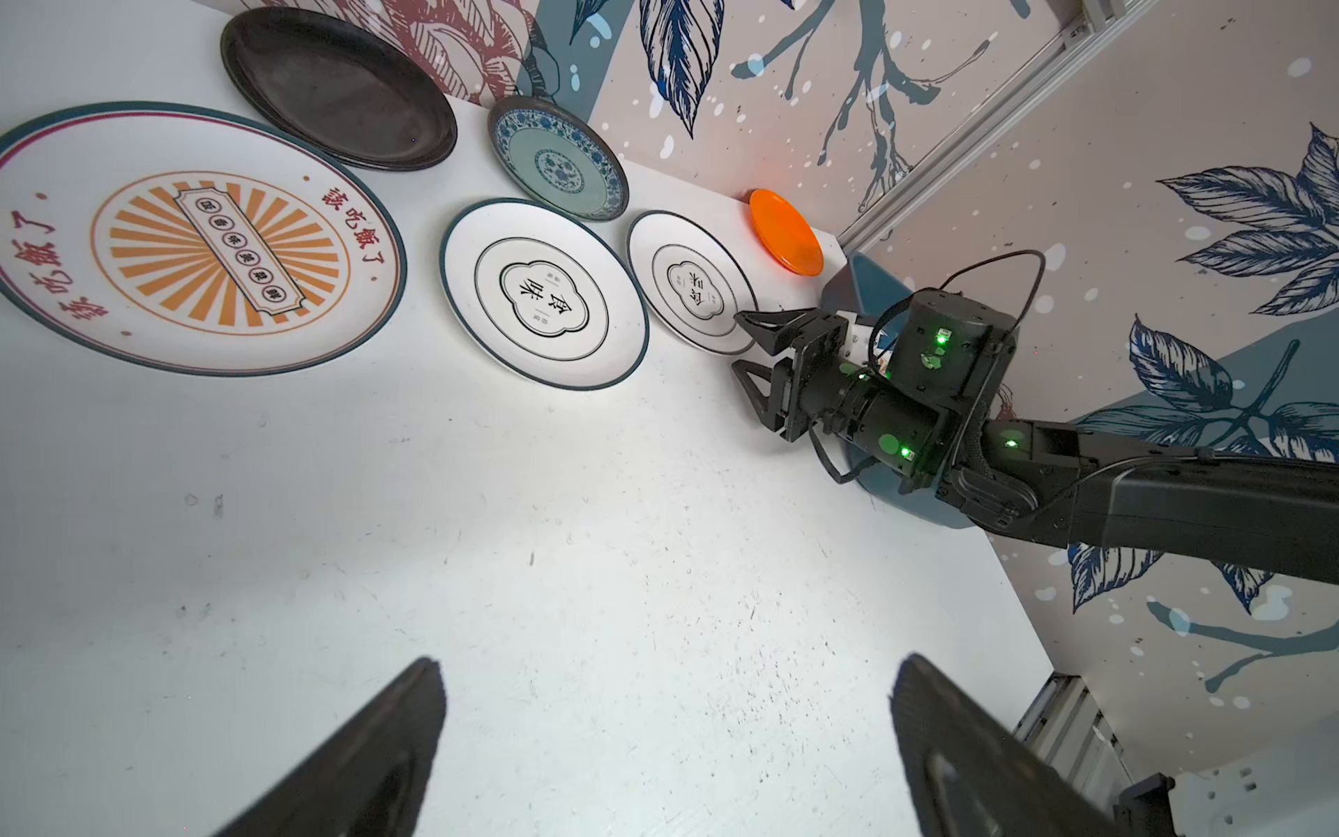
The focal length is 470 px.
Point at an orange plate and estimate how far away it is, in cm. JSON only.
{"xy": [788, 236], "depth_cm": 72.8}
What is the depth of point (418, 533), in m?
0.27
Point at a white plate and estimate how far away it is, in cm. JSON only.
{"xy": [541, 289], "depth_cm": 40.6}
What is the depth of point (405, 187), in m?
0.38
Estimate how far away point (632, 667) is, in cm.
30.9
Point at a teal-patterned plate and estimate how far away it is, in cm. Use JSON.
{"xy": [555, 155], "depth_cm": 49.5}
